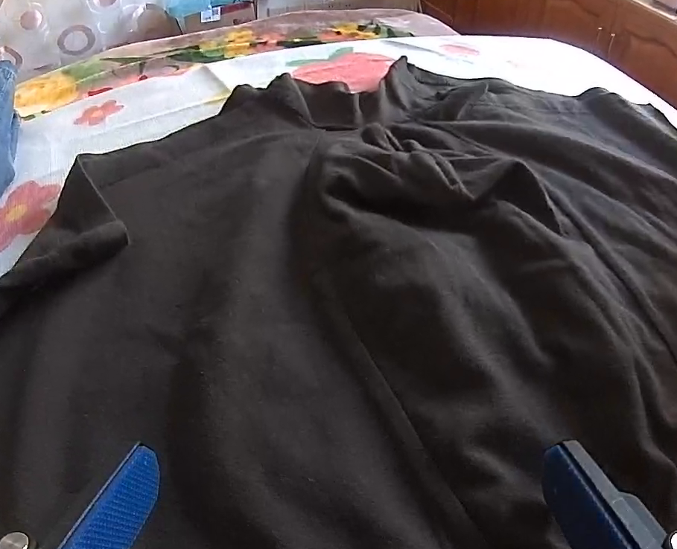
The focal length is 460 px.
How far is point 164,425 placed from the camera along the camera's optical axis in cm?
11.7

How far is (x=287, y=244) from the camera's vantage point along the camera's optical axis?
0.16 m

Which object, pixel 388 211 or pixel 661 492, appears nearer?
pixel 661 492

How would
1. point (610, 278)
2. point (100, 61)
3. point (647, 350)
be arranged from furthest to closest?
point (100, 61) → point (610, 278) → point (647, 350)

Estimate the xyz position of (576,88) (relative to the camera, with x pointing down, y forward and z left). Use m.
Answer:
(-0.147, 0.299, -0.179)

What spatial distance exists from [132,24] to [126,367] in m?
1.93

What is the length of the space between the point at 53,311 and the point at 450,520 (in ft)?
0.48

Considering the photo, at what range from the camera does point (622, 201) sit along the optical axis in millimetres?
187

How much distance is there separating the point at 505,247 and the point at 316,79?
0.18 m

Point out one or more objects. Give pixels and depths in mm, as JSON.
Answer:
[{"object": "black knit pants", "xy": [359, 305], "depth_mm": 141}]

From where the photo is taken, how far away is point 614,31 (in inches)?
42.66

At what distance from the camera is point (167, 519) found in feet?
0.32

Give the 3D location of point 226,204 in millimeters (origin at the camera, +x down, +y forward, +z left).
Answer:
(-28, 178, 44)

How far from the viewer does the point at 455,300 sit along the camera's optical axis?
0.448ft

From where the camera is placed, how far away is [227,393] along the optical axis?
122 millimetres

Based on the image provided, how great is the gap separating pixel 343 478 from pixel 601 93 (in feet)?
0.99

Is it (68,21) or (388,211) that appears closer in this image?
(388,211)

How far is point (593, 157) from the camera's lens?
0.680ft
